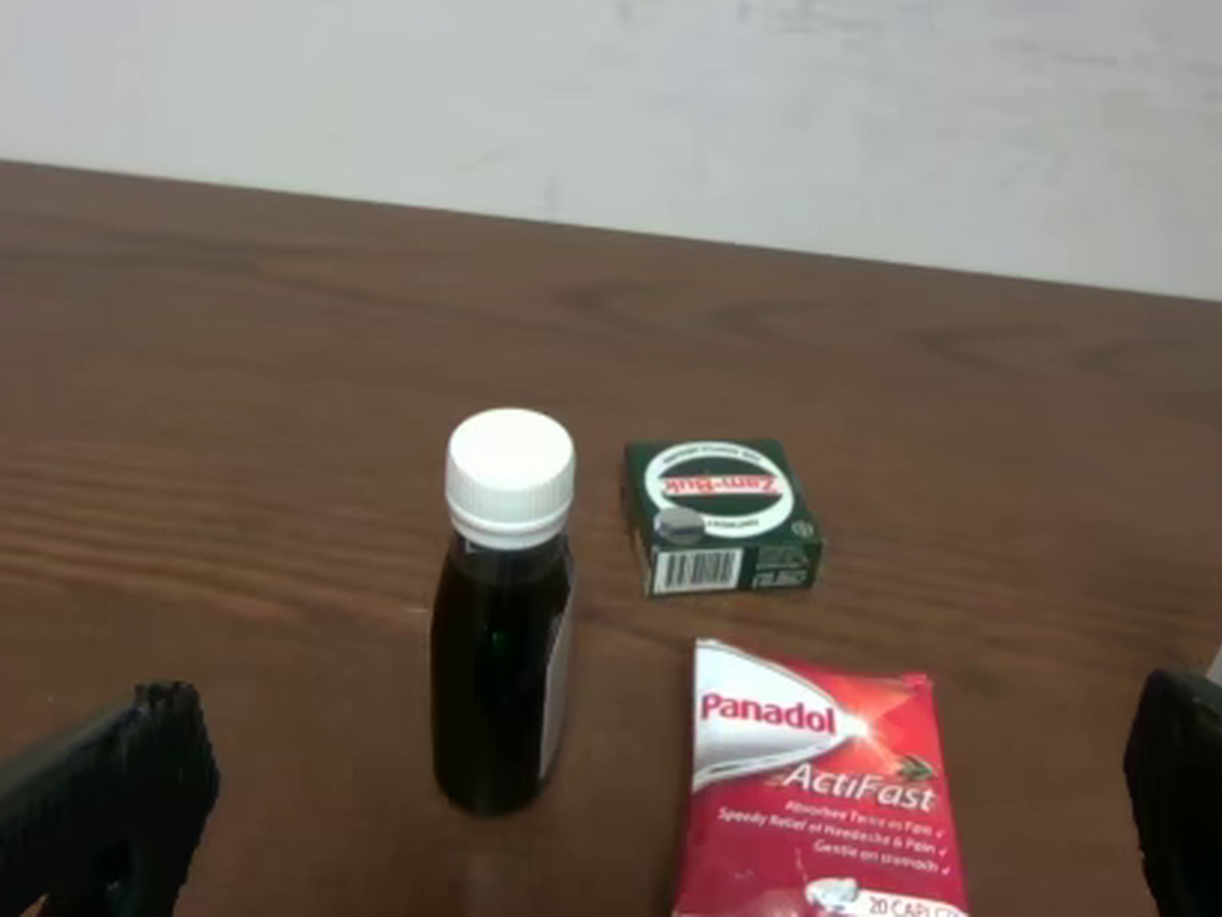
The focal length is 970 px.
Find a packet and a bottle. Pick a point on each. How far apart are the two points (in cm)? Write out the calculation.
Packet: at (823, 840), depth ≈ 23.4 cm
Bottle: at (503, 601), depth ≈ 22.9 cm
Gap in the image plane ≈ 9.7 cm
Depth gap = 23.4 − 22.9 = 0.5 cm
Distance = √(gap in the image plane² + depth gap²) = √(9.7² + 0.5²) = 9.7 cm
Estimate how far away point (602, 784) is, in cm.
27.9
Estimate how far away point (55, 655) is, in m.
0.297
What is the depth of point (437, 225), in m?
0.599
